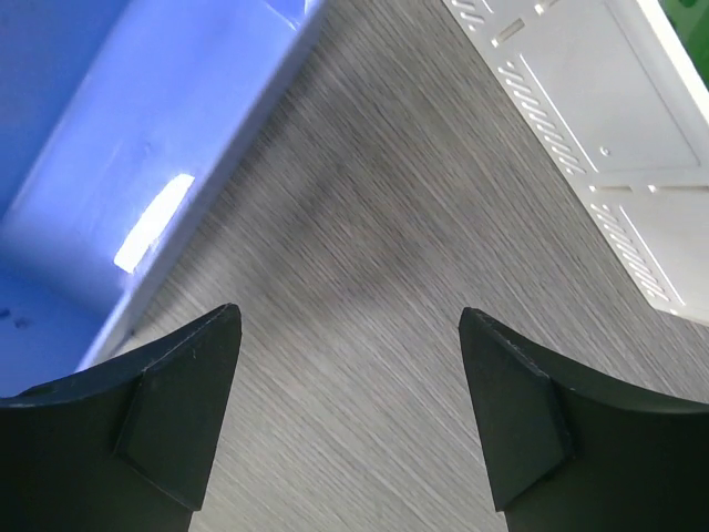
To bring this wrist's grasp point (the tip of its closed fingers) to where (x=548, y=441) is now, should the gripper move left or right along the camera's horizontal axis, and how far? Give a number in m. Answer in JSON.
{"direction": "right", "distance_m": 0.039}

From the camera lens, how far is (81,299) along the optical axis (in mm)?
200

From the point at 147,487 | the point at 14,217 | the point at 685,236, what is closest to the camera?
the point at 147,487

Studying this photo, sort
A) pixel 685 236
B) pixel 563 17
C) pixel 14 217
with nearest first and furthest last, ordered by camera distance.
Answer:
pixel 563 17
pixel 685 236
pixel 14 217

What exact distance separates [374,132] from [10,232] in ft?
0.556

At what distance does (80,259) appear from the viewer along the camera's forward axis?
0.196m

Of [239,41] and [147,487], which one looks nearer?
[147,487]

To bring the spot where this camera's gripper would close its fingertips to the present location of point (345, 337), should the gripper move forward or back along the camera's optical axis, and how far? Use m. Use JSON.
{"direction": "forward", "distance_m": 0.068}

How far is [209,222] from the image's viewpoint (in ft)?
0.656

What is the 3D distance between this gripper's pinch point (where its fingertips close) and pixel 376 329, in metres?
0.071

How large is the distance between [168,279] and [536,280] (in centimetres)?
18.2

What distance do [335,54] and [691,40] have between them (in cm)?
15.7

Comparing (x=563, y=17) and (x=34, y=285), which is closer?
(x=563, y=17)

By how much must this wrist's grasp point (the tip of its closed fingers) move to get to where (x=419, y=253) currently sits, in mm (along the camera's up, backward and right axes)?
(24, -64, 34)

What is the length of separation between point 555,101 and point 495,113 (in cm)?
3.3

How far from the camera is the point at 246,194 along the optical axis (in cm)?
20.0

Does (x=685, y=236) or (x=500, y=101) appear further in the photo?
(x=500, y=101)

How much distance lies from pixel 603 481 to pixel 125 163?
0.204 meters

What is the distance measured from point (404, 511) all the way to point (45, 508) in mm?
216

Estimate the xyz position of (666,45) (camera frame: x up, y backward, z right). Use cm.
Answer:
(6.1, -11.9, 8.6)

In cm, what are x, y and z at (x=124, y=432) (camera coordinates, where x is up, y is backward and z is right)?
(-2.9, -7.6, -4.1)

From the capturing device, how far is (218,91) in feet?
0.625

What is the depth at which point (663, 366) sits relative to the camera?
0.241 metres

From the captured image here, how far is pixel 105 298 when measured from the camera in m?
0.201

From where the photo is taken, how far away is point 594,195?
20.4cm

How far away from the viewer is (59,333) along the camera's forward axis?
185 millimetres

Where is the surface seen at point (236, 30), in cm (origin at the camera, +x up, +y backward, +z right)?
(10.2, -18.7, -5.2)
